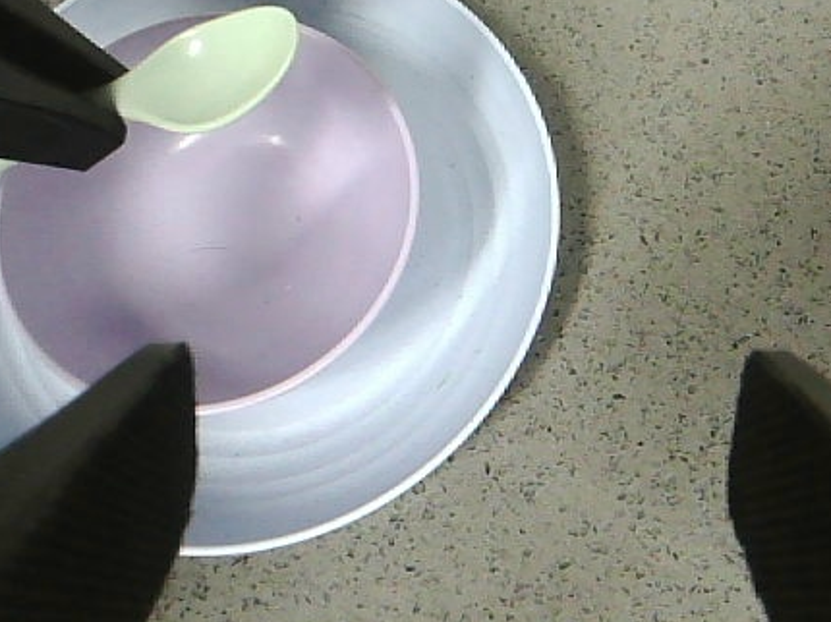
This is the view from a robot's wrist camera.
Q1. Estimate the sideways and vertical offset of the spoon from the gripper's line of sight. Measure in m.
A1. left: 0.070, up: 0.003

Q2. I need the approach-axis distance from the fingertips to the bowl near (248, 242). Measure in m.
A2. 0.216

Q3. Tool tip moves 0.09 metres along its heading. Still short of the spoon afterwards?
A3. Yep.

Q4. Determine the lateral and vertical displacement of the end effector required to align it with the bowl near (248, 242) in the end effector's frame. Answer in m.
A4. left: 0.079, down: 0.077

